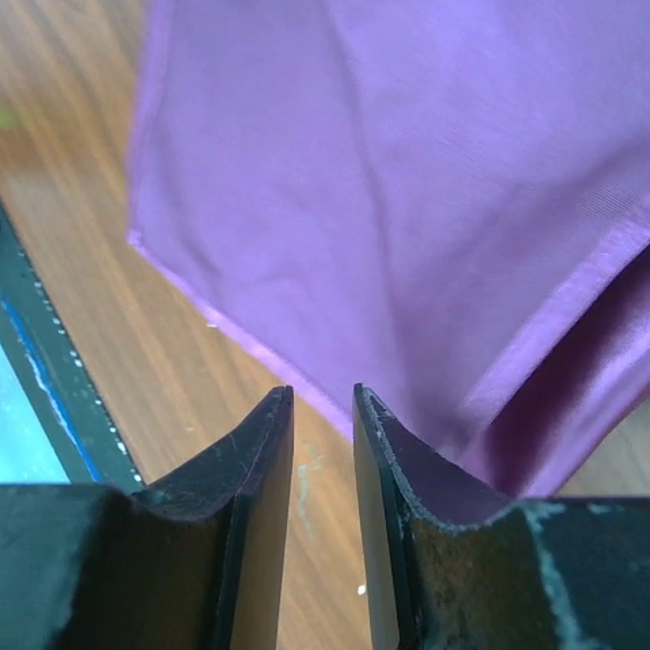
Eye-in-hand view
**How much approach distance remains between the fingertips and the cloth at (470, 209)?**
roughly 0.057 m

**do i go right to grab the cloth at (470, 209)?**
yes

